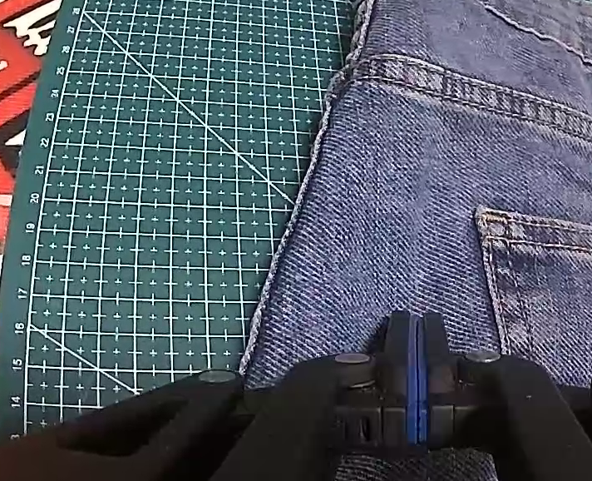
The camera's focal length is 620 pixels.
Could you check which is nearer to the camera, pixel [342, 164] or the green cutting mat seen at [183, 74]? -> pixel [342, 164]
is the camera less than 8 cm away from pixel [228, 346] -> no
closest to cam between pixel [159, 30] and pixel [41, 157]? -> pixel [41, 157]
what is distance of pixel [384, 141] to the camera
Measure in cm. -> 16.5
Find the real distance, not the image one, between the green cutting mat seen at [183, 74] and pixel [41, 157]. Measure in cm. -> 5.8
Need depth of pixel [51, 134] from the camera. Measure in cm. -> 18.7
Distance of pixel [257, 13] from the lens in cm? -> 23.0
